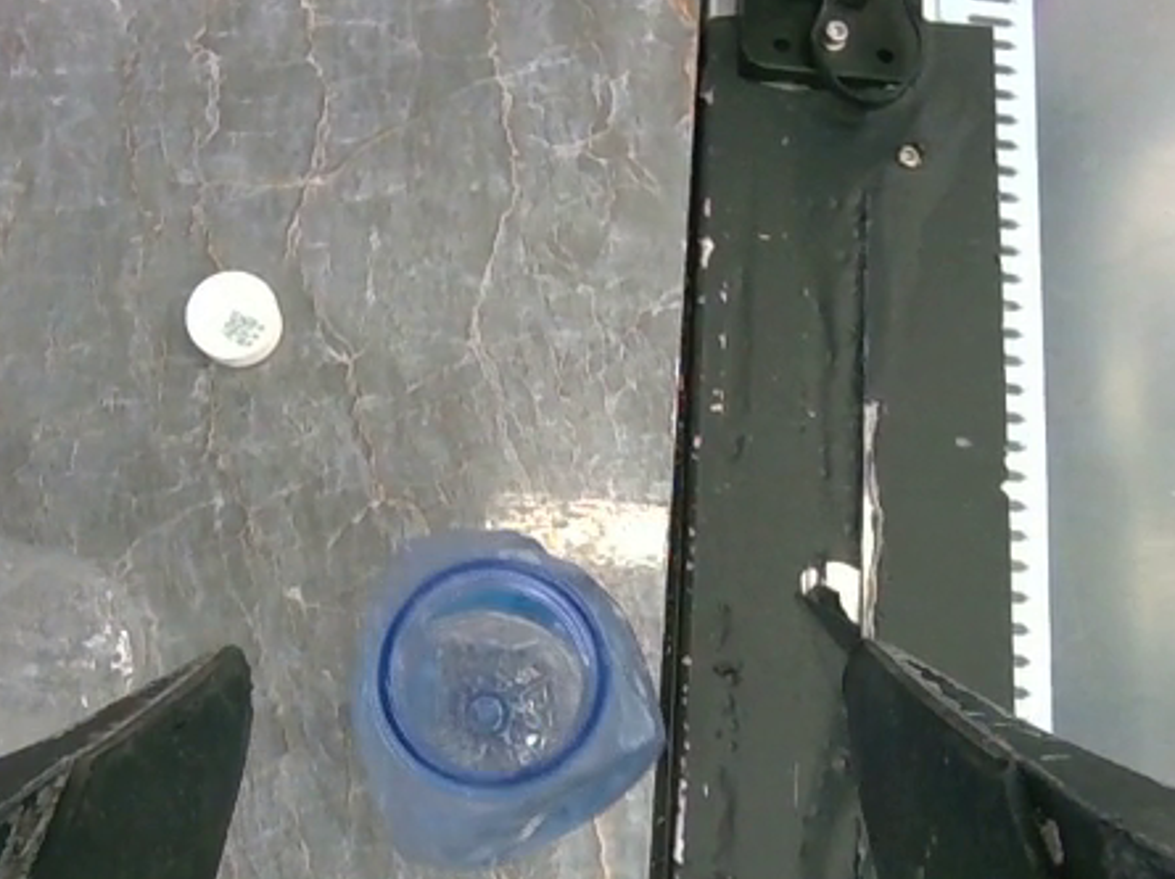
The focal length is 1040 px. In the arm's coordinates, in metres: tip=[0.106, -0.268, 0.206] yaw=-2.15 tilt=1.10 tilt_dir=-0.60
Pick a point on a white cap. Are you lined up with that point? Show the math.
White cap: pixel (233, 315)
Spot straight below the gripper: (528, 730)
Error right in the image ≈ -0.101 m
Error up in the image ≈ 0.138 m
Image right, in the arm's axes = (cos(yaw), sin(yaw)) = (cos(-2.15), sin(-2.15)) = (-0.547, -0.837)
Image up, in the arm's axes = (-sin(yaw), cos(yaw)) = (0.837, -0.547)
Move = error right · image right + error up · image up = -0.101 · (-0.547, -0.837) + 0.138 · (0.837, -0.547) = (0.171, 0.009) m
Target = tip + move = (0.106, -0.268) + (0.171, 0.009) = (0.277, -0.259) m
Distance to move = √(0.171² + 0.009²) = 0.171 m
Lined up (within 0.02 m)? 0.171 ≥ 0.02, so no
